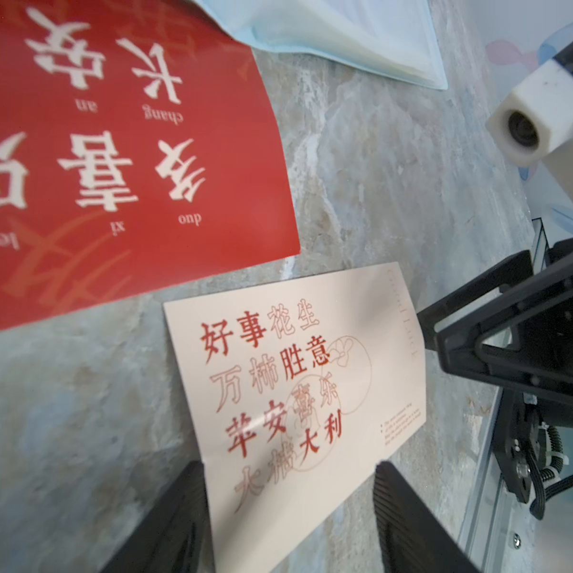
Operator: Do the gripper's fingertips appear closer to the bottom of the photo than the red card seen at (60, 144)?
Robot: yes
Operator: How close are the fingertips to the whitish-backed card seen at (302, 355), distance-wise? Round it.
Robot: around 2 inches
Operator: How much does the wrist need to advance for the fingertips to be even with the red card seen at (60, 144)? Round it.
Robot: around 1 inch
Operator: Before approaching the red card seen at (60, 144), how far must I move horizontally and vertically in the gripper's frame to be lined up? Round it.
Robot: 2 inches left, then 3 inches up
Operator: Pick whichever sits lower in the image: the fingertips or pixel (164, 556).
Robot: pixel (164, 556)
